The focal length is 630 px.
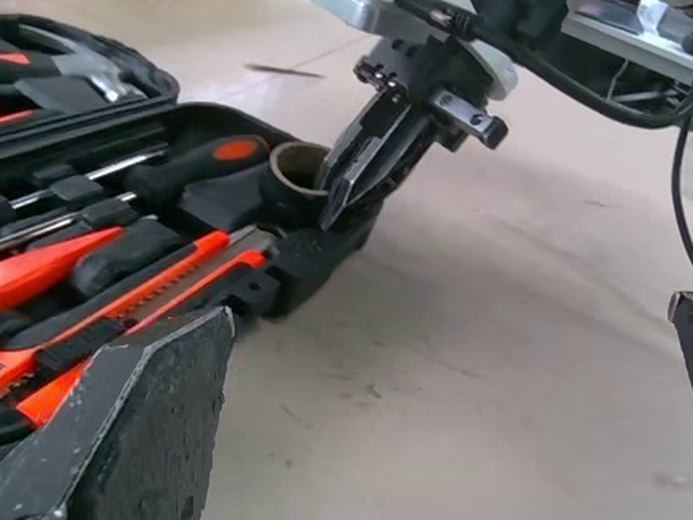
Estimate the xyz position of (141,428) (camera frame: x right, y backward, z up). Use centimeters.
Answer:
(-2.2, -7.0, -1.9)

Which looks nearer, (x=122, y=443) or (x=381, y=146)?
(x=122, y=443)

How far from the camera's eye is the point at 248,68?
0.520 m

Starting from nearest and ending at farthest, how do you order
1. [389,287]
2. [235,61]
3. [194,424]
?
1. [194,424]
2. [389,287]
3. [235,61]

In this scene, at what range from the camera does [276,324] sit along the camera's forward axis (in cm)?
27.8

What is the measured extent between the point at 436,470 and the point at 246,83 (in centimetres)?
35.9

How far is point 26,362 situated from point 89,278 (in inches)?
1.83

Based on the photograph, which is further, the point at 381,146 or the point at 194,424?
the point at 381,146

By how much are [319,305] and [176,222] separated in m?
0.079

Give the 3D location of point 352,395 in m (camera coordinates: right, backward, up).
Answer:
(0.003, -0.252, -0.055)

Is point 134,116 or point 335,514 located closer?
point 335,514

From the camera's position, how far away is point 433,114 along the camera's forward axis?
11.21 inches

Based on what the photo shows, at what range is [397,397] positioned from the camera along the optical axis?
10.06 inches

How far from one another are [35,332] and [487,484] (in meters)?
0.169

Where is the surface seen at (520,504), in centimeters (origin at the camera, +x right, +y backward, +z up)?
(6.4, -22.2, -9.0)

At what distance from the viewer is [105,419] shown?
0.066 m

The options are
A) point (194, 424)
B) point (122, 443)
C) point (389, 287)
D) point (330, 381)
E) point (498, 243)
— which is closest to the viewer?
point (122, 443)

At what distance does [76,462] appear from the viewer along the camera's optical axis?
0.061 m

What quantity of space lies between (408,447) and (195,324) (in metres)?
0.163

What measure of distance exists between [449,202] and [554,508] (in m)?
0.226

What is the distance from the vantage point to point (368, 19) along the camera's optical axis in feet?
0.775

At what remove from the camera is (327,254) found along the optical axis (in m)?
0.293

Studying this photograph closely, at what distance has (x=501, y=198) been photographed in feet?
1.407
